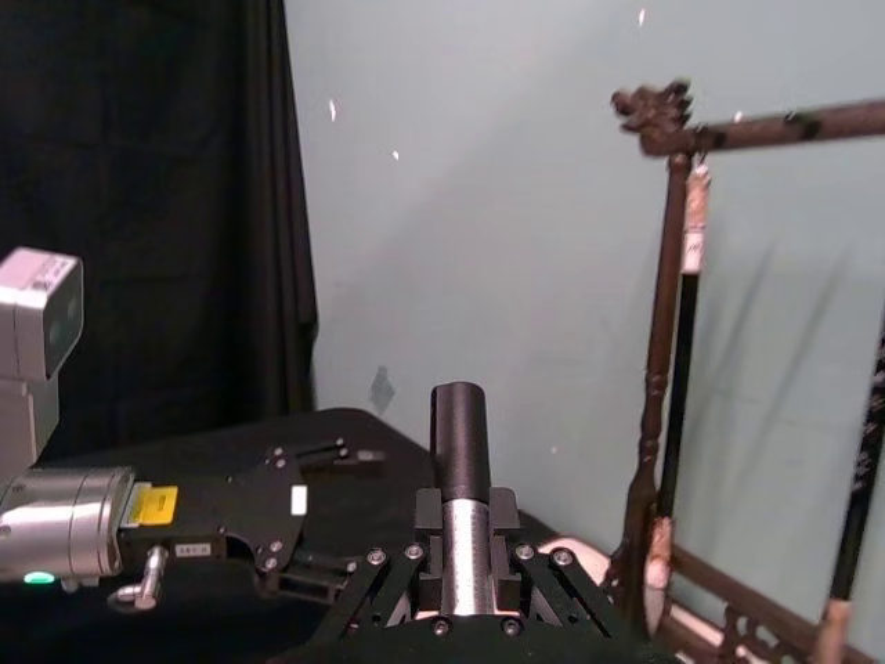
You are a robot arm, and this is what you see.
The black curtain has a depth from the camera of 819 millimetres.
